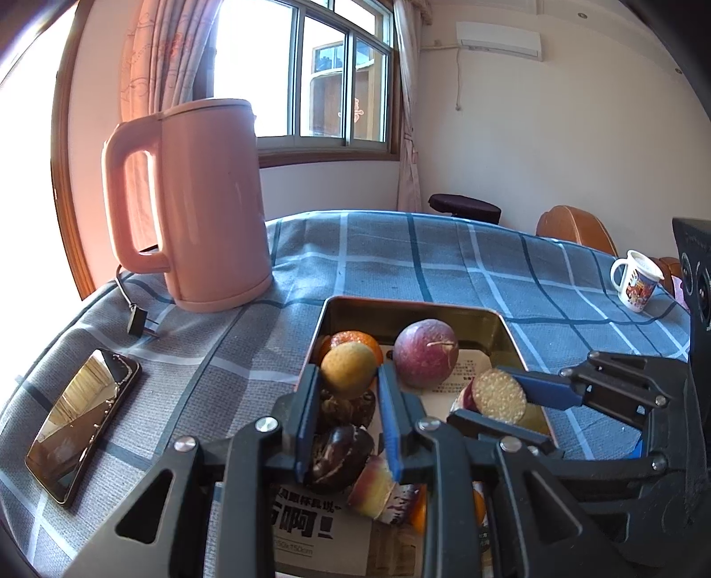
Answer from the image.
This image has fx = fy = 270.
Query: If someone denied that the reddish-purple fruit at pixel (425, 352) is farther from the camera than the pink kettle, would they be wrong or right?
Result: right
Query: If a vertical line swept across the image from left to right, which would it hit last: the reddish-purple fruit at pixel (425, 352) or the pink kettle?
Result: the reddish-purple fruit
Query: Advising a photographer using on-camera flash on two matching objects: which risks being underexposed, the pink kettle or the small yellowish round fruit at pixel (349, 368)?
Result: the pink kettle
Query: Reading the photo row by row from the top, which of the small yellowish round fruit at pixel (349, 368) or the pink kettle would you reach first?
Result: the pink kettle
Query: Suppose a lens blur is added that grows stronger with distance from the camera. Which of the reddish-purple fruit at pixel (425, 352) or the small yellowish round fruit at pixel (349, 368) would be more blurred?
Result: the reddish-purple fruit
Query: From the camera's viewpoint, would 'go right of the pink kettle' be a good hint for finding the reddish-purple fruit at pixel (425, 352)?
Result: yes
